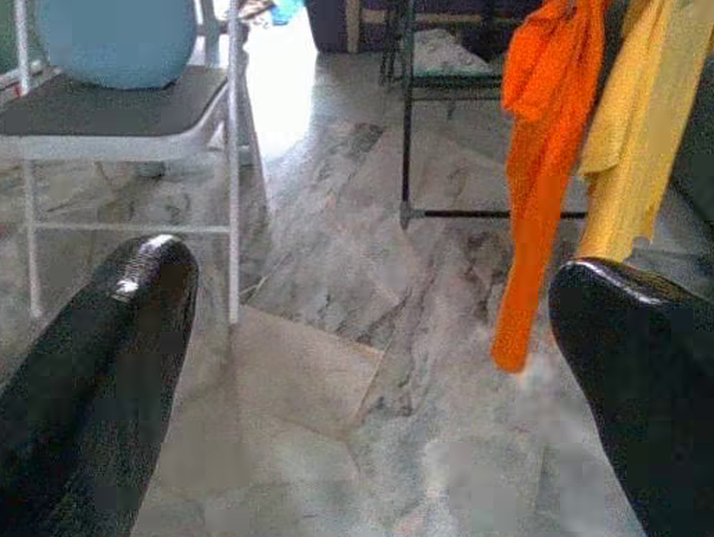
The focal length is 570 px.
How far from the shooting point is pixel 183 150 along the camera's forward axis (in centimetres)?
86.5

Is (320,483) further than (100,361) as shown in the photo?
Yes

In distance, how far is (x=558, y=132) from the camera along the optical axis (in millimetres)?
663

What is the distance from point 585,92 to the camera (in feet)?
2.069

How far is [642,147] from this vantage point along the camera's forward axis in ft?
2.321

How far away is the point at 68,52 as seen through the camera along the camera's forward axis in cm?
94.1

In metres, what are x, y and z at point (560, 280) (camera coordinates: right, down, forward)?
(0.036, 0.002, 0.101)

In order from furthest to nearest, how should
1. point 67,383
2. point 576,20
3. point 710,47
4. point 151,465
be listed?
point 710,47
point 576,20
point 151,465
point 67,383

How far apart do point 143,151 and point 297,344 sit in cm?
43.5

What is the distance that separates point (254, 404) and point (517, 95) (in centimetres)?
63.8

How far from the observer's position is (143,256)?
3.34 inches

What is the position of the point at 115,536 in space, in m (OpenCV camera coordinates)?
(-0.031, 0.034, 0.072)

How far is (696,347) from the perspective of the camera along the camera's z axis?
0.230 ft

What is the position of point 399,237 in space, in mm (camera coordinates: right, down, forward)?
(96, -69, 1278)

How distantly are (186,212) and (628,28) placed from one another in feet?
3.353

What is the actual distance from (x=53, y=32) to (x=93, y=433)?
108.8 centimetres

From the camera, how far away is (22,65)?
3.315 ft

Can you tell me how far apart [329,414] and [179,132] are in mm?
513

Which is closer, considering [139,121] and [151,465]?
[151,465]

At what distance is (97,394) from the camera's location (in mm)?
62

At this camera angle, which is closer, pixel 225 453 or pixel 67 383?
pixel 67 383

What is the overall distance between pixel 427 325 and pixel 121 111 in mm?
664

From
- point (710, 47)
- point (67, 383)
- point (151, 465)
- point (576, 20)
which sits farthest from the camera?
point (710, 47)
